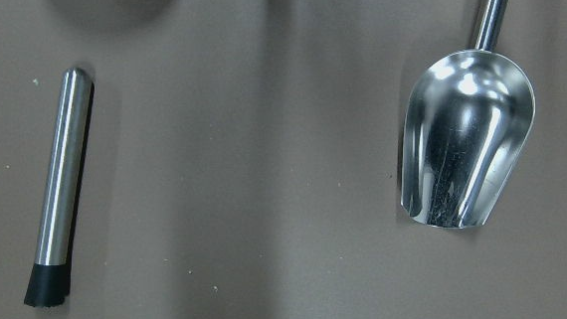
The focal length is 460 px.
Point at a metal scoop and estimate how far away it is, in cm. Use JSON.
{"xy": [472, 102], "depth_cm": 36.5}
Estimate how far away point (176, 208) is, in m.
0.409
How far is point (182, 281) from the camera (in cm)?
40.6
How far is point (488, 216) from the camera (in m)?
0.391
